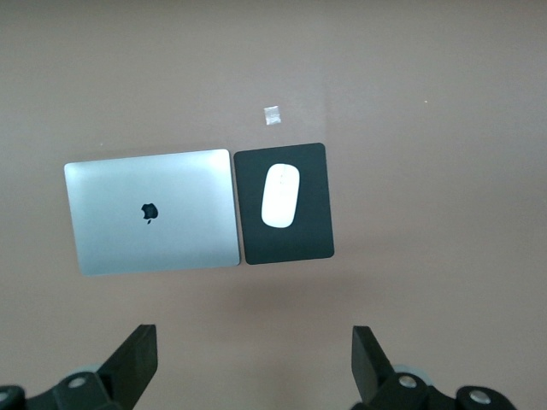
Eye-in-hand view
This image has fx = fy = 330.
Where is the mouse left-right relative to the gripper fingers, and how far? Round it. Use a full sentence.

The lateral shift required before the jaws line up with the mouse is 2 cm to the right.

After a 30 cm push forward along its pointing axis, is the end effector still shy of the mouse? Reply YES or NO.

YES

